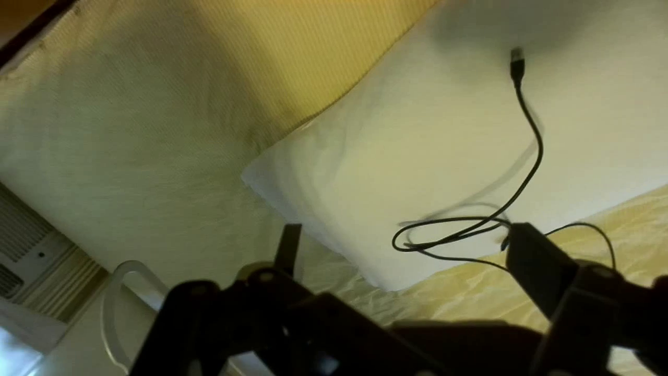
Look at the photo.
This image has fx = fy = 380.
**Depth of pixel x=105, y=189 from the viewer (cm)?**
That's 97.5 centimetres.

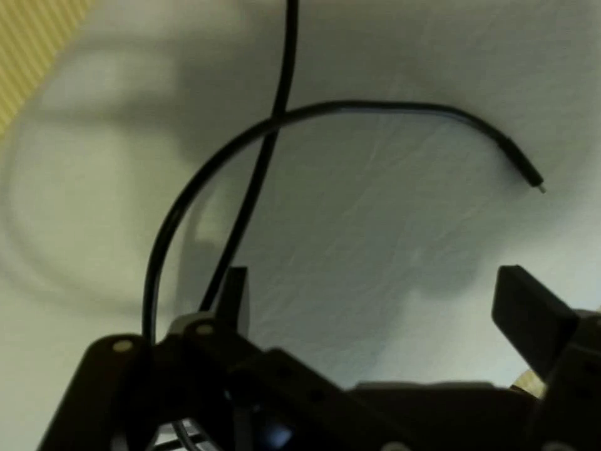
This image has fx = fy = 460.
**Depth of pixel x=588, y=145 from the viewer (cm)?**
That's 24.4 centimetres.

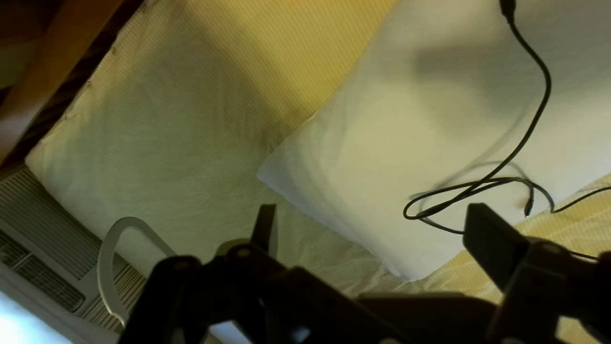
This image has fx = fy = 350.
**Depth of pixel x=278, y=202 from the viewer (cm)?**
That's 88.3 centimetres.

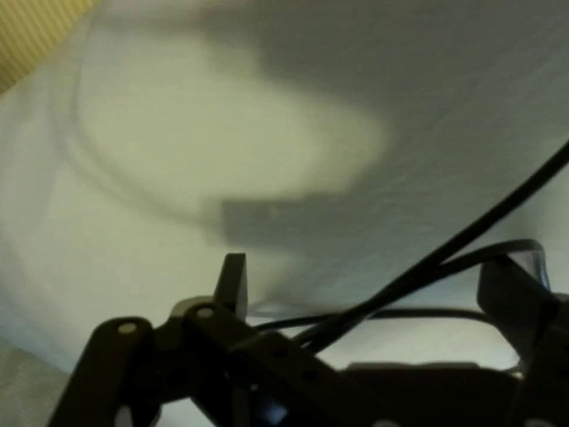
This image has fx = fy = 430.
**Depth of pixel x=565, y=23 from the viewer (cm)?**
That's 16.5 centimetres.

